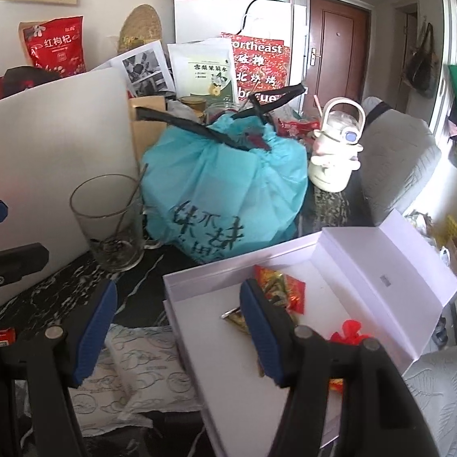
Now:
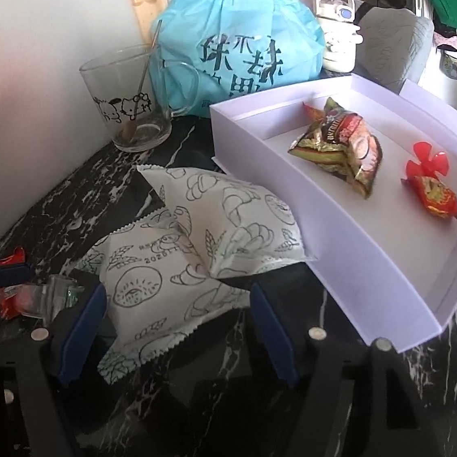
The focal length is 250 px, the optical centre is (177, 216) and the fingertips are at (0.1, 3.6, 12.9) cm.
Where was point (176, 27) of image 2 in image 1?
[158, 177]
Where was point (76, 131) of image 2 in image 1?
[63, 241]
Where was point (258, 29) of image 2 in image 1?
[227, 205]
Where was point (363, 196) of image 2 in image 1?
[259, 375]
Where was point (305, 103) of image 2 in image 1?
[257, 265]
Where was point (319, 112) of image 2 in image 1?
[268, 273]
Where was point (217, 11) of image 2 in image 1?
[197, 172]
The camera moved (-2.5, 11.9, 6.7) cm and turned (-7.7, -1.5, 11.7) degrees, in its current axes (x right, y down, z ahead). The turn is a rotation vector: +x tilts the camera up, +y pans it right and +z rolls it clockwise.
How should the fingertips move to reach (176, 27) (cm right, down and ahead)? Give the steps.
In image 1: (158, 177)
Lens distortion: too large to triangulate
Estimated depth: about 20.1 cm
Right of the camera: about 0.0 cm
Down from the camera: about -19.3 cm
From the fingertips = (right, down, depth) - fingertips = (0.0, -19.3, 20.1) - (0.1, 3.6, 12.9) = (-0.1, -22.9, 7.2) cm
If I closed now, would that point be between the fingertips? no
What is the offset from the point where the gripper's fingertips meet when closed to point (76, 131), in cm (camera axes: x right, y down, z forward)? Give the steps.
In image 1: (63, 241)
Lens distortion: too large to triangulate
Estimated depth: about 26.2 cm
Right of the camera: about -11.7 cm
Down from the camera: about -9.9 cm
From the fingertips = (right, down, depth) - fingertips = (-11.7, -9.9, 26.2) - (0.1, 3.6, 12.9) = (-11.8, -13.5, 13.3) cm
If I closed now, would that point be between the fingertips? no
